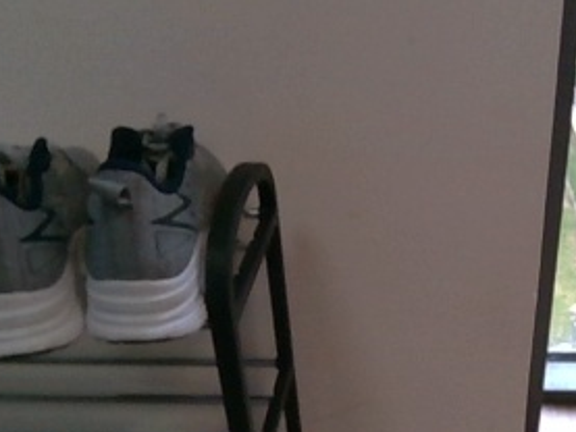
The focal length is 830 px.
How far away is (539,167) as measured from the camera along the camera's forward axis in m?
0.683

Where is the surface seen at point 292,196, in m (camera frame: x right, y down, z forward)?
(0.005, -0.015, 0.711)

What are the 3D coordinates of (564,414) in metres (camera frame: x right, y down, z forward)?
(0.428, 0.305, 1.219)

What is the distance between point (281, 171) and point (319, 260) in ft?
0.285

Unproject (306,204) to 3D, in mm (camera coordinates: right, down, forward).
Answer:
(17, -8, 713)

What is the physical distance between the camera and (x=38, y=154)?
60.8cm

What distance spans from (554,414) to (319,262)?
26.50 inches

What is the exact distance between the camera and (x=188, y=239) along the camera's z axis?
575 millimetres

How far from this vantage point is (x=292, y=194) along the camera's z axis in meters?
0.711

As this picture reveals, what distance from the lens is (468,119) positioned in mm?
673

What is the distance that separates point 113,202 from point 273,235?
0.150 meters

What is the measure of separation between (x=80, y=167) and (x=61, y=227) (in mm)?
62

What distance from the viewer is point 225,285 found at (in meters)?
0.544

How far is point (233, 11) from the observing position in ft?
2.161

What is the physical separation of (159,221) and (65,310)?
0.109 metres

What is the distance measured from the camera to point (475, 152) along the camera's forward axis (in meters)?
0.684

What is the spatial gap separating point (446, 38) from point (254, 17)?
0.146m

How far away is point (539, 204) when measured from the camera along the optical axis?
69.6cm
